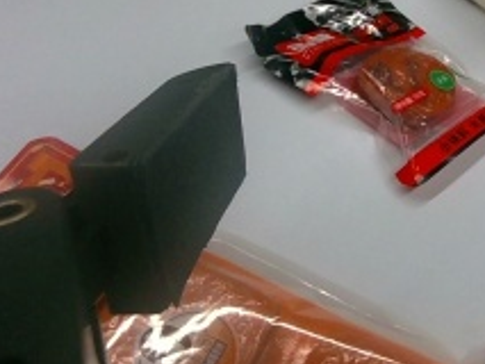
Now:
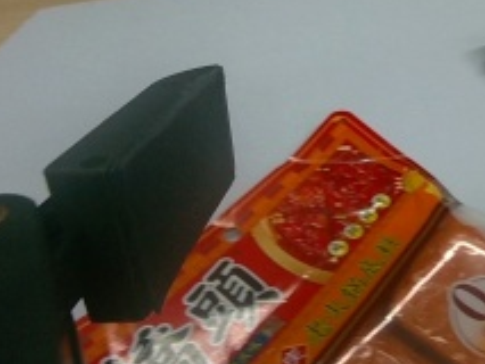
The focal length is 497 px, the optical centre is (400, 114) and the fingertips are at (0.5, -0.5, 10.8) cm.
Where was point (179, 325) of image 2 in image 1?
out of view
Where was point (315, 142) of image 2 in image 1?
[8, 178]
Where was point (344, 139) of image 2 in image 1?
[47, 172]
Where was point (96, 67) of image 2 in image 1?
out of view
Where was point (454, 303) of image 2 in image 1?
[140, 352]
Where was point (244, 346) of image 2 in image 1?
out of view
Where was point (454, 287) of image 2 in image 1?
[144, 333]
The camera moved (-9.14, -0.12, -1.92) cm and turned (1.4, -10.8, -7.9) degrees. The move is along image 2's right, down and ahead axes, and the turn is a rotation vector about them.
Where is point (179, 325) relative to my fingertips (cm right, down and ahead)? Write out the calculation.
Match in image 1: out of view, so can't triangulate
Depth ≈ 19.2 cm
Right of the camera ≈ -8.6 cm
Down from the camera ≈ 8.3 cm
Offset = (right, down, depth) - fingertips = (-8.6, 8.3, 19.2) - (0.5, -0.5, 10.8) = (-9.1, 8.8, 8.4) cm
If I closed now, would that point be between the fingertips? no
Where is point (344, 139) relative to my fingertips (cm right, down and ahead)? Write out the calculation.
Match in image 1: (47, 172)
Lens distortion: small
Without the rotation = (47, 172) rotated by (-1.4, 10.8, 7.9) degrees = (167, 140)
Parallax in x = 167 - 344 = -177 px
Pixels from centre = 167 - 400 = -233 px
Depth = (focal length × move right - pixels from centre × move ahead) / parallax = (497 × (-9.14) - (-233) × (-1.92)) / (-177) = (-4542.58 - 447.36) / (-177) = -4989.94 / (-177) = 28.2 cm
Right of the camera = (x - centre x) × depth / focal length = (344 - 400) × 28.2 / 497 = -3.2 cm
Down from the camera = (y - centre y) × depth / focal length = (139 - 114) × 28.2 / 497 = 1.4 cm
Offset = (right, down, depth) - fingertips = (-3.2, 1.4, 28.2) - (0.5, -0.5, 10.8) = (-3.7, 1.9, 17.4) cm
If I closed now, would that point be between the fingertips? no
